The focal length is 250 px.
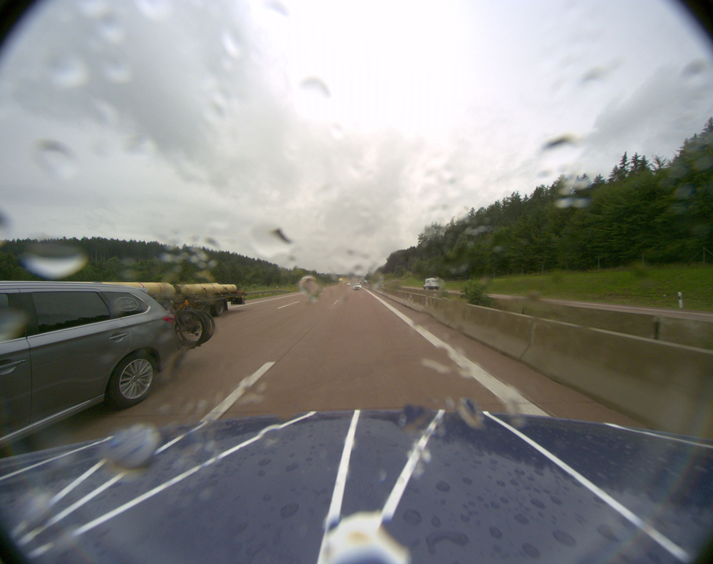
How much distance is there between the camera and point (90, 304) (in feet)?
9.96

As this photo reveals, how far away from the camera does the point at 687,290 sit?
66.5ft

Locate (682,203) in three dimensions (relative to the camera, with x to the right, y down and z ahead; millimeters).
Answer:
(33255, -8273, 25643)

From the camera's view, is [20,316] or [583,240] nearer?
[20,316]

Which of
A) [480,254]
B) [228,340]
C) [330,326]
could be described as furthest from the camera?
[480,254]

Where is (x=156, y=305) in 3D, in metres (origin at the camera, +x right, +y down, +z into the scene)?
(-3.22, 0.33, 4.01)

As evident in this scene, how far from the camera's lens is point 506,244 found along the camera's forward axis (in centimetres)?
5740

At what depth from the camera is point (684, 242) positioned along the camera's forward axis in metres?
24.0

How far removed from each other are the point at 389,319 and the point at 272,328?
15.6ft

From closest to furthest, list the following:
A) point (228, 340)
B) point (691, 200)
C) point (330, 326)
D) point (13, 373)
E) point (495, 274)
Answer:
point (13, 373), point (228, 340), point (330, 326), point (691, 200), point (495, 274)

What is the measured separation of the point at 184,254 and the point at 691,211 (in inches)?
3669

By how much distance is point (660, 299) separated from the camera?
21.0 meters

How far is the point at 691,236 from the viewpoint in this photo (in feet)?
83.5

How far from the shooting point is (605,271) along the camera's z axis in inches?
1273

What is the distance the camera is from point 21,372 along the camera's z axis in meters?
2.22

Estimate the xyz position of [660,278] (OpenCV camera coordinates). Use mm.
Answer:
(28656, -634, 23721)

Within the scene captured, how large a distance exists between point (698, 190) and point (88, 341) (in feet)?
139

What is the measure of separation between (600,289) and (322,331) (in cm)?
3374

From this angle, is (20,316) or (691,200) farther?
(691,200)

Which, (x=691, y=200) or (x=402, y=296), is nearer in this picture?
(x=402, y=296)

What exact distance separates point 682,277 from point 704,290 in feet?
12.1

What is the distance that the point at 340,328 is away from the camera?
9.13m

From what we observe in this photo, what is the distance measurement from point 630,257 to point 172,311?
151ft
